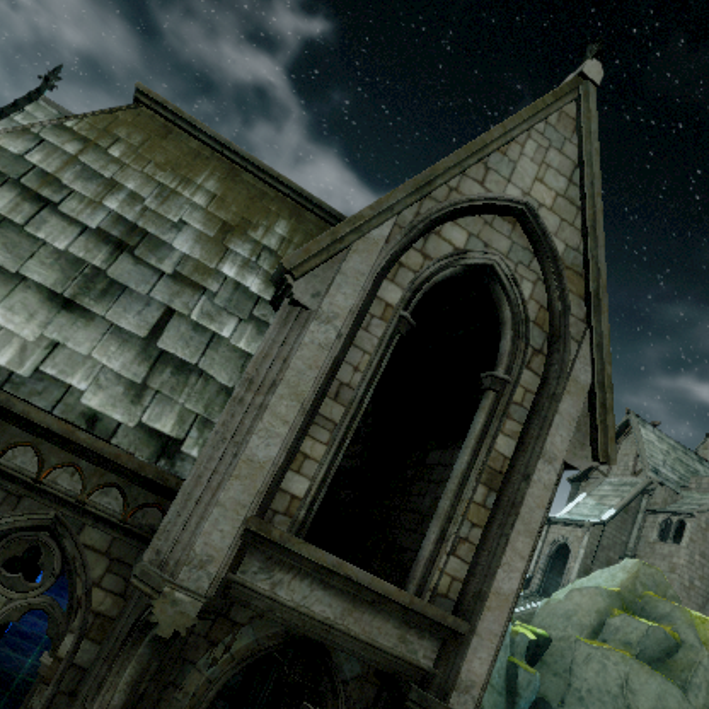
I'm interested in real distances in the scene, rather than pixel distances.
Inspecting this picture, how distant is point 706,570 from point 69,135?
40641 millimetres

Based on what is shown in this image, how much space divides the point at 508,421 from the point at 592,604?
23644mm

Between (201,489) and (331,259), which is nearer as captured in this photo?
(201,489)

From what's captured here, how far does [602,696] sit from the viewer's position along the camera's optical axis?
22280 millimetres

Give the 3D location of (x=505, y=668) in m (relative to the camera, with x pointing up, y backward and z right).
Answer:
(-13.46, -22.65, 6.42)

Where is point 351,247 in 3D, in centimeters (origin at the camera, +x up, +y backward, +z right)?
(137, -724, -5)

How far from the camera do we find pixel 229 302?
8.89m

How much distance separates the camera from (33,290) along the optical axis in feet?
24.0

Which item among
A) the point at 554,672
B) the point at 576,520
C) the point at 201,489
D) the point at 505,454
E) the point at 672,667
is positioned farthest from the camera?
the point at 576,520

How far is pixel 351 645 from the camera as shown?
6.55 m

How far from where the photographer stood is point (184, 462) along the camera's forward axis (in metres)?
7.03

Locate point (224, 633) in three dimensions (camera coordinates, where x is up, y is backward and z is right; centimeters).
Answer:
(-373, -696, -174)

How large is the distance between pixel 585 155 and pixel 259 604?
317 inches

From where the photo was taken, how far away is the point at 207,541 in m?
5.89

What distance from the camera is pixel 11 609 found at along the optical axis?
6330mm

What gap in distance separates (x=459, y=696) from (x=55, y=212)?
28.7 feet

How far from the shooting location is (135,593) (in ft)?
21.6

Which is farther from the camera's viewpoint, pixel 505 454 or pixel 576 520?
pixel 576 520

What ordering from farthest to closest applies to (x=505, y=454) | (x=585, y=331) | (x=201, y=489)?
1. (x=585, y=331)
2. (x=505, y=454)
3. (x=201, y=489)

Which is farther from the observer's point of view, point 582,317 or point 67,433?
point 582,317

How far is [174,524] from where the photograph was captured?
20.0 ft

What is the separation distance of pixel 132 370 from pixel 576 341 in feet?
21.0

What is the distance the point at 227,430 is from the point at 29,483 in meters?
2.50
